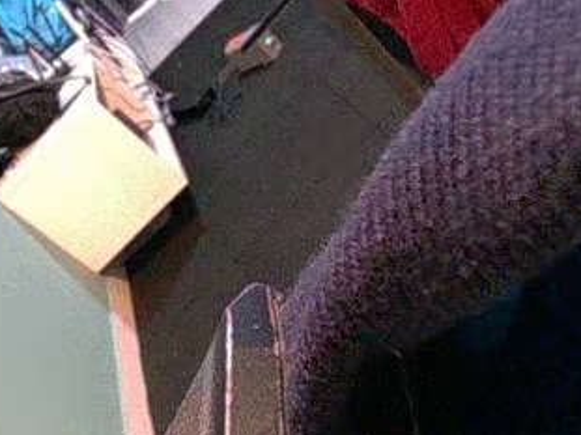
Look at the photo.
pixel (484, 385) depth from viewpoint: 84 millimeters
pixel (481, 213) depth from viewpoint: 58 millimeters
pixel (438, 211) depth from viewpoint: 59 millimeters
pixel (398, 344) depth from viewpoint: 67 millimeters
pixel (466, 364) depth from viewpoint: 84 millimeters
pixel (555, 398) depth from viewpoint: 80 millimeters
